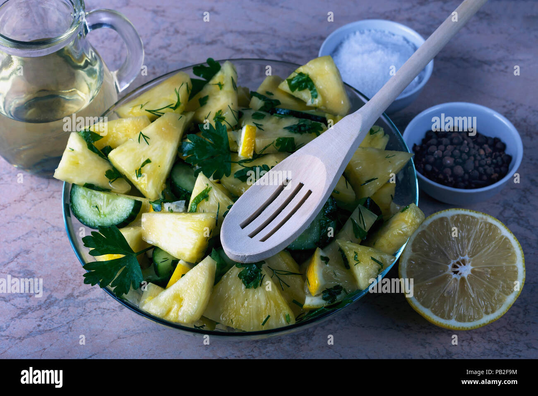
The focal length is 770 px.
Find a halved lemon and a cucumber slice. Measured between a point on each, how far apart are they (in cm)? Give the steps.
Halved lemon: at (462, 269), depth ≈ 43.0 cm
Cucumber slice: at (102, 207), depth ≈ 41.2 cm
Offset in the image plane ≈ 20.1 cm
Depth offset = 43.0 - 41.2 = 1.8 cm
Total distance = sqrt(offset in the image plane^2 + depth offset^2) = sqrt(20.1^2 + 1.8^2) = 20.2 cm
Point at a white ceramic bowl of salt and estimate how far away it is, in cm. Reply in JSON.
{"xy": [376, 57], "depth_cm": 51.7}
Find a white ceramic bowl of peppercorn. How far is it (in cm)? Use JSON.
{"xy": [464, 151], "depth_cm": 47.7}
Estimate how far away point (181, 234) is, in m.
0.386
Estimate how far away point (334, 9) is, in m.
0.573
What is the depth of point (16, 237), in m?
0.468
